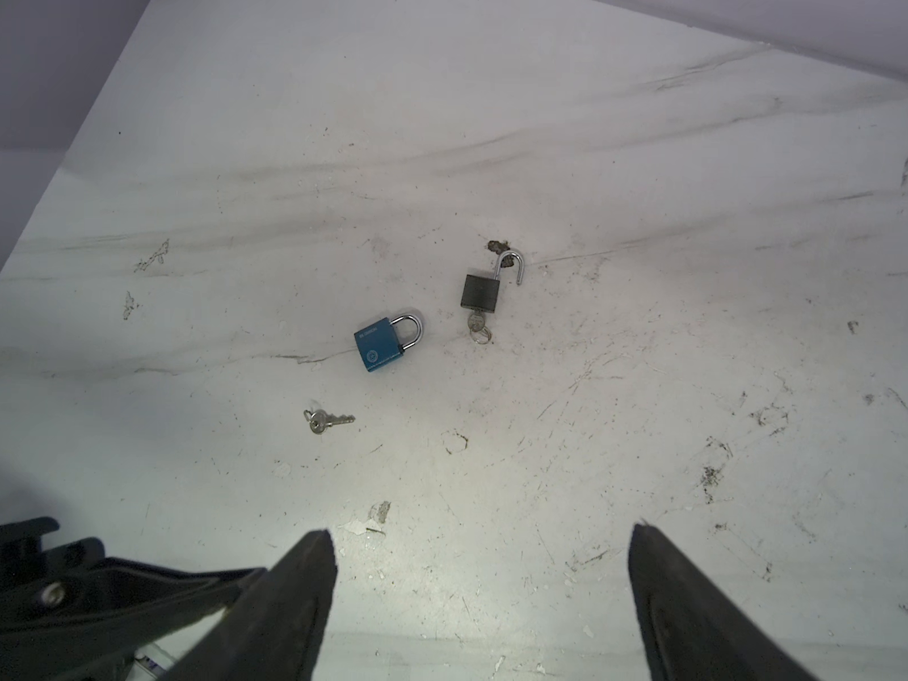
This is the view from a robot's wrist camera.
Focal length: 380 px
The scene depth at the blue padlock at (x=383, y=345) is 0.350 m.
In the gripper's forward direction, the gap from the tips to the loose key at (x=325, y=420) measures 0.224 m.
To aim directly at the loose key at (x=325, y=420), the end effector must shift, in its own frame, down.
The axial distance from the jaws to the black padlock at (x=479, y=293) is 0.266 m.
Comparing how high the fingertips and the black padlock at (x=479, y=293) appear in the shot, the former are lower.
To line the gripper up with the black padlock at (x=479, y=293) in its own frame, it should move 0.006 m right and 0.042 m down.
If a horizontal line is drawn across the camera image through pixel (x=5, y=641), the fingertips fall above it.
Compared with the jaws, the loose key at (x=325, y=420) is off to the left.
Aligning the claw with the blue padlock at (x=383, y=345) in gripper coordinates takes 0.082 m left and 0.082 m down.
